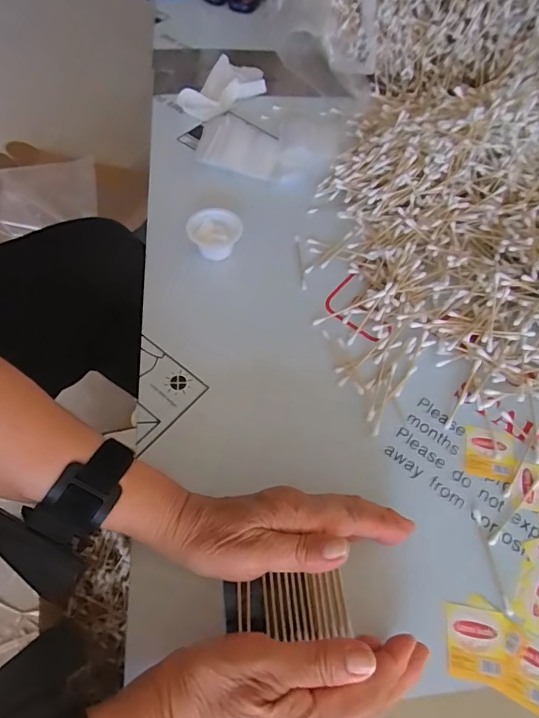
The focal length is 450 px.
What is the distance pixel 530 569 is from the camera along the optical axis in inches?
13.15

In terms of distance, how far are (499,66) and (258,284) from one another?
426mm

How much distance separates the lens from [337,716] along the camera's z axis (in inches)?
9.00

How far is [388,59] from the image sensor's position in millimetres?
576

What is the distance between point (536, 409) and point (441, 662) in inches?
8.55

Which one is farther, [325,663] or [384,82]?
[384,82]

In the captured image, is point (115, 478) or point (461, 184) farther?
point (461, 184)

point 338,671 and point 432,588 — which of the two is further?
point 432,588

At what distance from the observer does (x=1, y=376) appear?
25.7 centimetres

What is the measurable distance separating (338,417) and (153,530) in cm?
17.7

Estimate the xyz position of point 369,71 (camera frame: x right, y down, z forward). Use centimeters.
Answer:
(13.0, -37.6, 59.0)

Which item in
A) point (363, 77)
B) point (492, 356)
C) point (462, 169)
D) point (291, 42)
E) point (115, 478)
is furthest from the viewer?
point (291, 42)

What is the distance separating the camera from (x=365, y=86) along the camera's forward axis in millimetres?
603

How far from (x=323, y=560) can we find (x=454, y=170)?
0.429 m

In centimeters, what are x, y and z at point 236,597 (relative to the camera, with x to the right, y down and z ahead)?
(-2.2, 15.6, 29.6)

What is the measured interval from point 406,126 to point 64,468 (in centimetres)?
47.7

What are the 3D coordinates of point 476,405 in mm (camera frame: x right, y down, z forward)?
(181, 40, 395)

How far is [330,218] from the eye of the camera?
19.75 inches

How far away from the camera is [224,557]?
25.8cm

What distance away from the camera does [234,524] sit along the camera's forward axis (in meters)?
0.265

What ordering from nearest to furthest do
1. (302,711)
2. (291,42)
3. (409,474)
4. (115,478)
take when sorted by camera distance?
(302,711)
(115,478)
(409,474)
(291,42)

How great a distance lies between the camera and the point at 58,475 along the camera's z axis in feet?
0.851

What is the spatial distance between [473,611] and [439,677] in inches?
1.92
